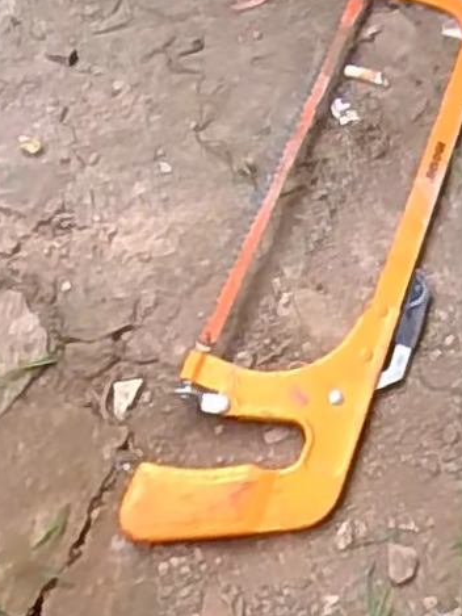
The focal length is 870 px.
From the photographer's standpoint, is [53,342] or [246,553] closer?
[246,553]

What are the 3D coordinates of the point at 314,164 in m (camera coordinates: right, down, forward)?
(0.060, -0.104, 0.630)

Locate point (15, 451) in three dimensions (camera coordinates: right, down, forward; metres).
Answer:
(-0.132, 0.086, 0.581)

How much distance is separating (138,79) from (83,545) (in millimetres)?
338

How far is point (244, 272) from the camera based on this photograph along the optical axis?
581 millimetres

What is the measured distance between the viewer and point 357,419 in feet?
1.78

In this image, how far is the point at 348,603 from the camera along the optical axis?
512 mm

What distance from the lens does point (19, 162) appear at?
65.4cm

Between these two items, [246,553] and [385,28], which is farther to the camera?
[385,28]

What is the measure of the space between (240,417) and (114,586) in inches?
4.55

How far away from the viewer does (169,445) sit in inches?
22.27

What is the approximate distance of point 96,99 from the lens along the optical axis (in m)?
0.67

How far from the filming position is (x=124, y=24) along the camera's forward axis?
0.70m

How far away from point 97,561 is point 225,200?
0.24 m

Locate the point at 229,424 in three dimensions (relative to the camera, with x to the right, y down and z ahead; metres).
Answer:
(0.000, 0.072, 0.568)

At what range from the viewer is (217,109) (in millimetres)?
654

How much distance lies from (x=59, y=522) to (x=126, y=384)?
0.290ft

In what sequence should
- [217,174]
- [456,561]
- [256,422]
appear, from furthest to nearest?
[217,174], [256,422], [456,561]

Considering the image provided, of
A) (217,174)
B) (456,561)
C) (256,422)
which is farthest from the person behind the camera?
(217,174)

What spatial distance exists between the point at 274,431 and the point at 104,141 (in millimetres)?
250

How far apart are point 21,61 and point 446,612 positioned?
505mm

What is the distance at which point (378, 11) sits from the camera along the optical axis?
0.66 meters
